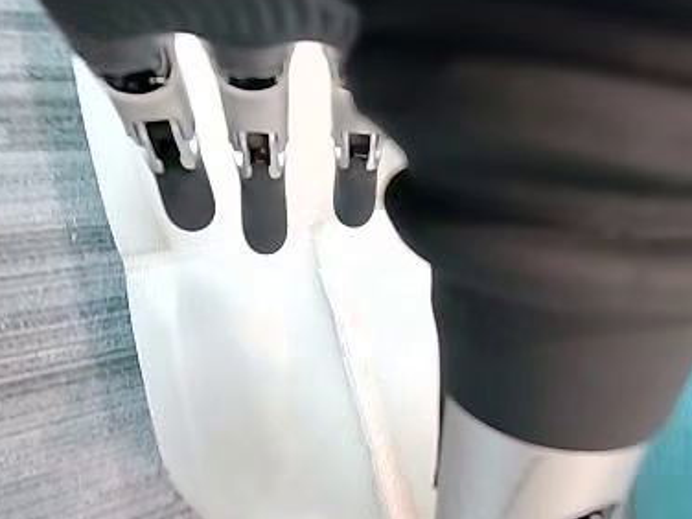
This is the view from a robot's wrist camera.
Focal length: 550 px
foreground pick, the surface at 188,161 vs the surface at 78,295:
The surface at 188,161
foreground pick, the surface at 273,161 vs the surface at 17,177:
The surface at 273,161
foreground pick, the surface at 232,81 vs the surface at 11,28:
The surface at 232,81
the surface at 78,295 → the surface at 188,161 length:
18.1 in
